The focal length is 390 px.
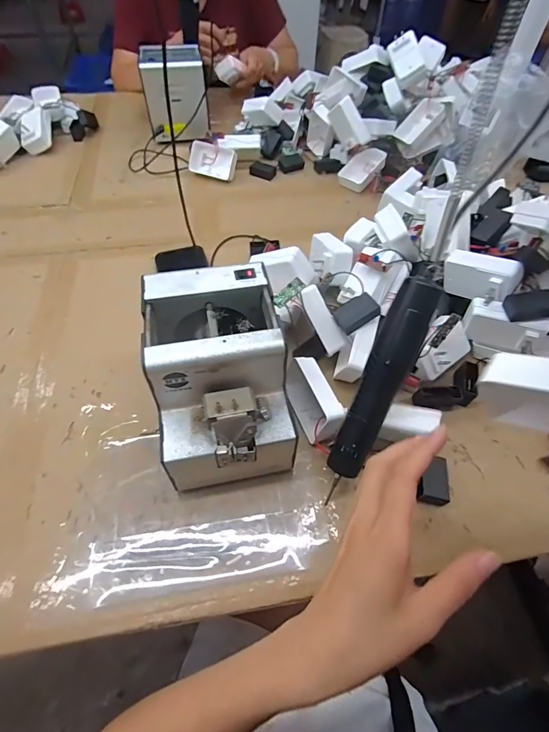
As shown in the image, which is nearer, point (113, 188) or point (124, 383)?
point (124, 383)

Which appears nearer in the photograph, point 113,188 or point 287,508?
point 287,508

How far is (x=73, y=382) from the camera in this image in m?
0.48

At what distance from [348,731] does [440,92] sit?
1.09 metres

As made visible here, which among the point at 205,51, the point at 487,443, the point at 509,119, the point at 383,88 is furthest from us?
the point at 205,51

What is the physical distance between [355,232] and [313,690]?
0.49 metres

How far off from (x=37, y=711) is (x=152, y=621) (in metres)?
0.87

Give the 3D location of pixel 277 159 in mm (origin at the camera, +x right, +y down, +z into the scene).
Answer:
(7, -436, 814)

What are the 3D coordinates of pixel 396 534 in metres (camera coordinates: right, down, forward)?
(0.075, 0.103, 0.236)

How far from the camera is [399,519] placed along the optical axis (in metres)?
0.24

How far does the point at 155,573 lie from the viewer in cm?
35.8

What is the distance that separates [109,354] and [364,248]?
37.0 centimetres

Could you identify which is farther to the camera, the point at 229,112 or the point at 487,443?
the point at 229,112

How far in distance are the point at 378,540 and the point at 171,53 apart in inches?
38.84

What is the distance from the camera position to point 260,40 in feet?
3.68

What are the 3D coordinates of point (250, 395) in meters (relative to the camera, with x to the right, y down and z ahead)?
(-0.023, 0.027, 0.357)

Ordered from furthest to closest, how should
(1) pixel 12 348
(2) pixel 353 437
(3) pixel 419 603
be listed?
(1) pixel 12 348 → (2) pixel 353 437 → (3) pixel 419 603

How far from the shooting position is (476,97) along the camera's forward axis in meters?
0.72

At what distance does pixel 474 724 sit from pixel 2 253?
1293 millimetres

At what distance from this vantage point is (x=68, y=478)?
1.332 ft

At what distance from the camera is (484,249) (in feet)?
1.67

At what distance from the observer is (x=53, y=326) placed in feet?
1.76

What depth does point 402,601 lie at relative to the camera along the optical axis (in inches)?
8.93
